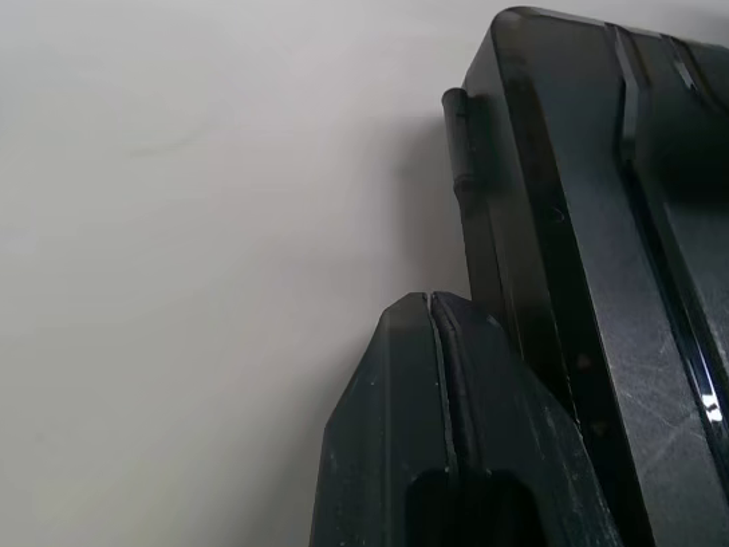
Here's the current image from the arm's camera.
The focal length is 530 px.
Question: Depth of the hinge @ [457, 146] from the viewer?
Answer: Its depth is about 10.8 cm.

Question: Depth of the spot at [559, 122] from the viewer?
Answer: Its depth is about 9.5 cm.

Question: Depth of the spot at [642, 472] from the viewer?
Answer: Its depth is about 6.6 cm.

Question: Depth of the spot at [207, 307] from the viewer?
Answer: Its depth is about 9.9 cm.

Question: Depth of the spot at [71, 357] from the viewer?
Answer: Its depth is about 9.1 cm.

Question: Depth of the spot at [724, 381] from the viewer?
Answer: Its depth is about 7.3 cm.

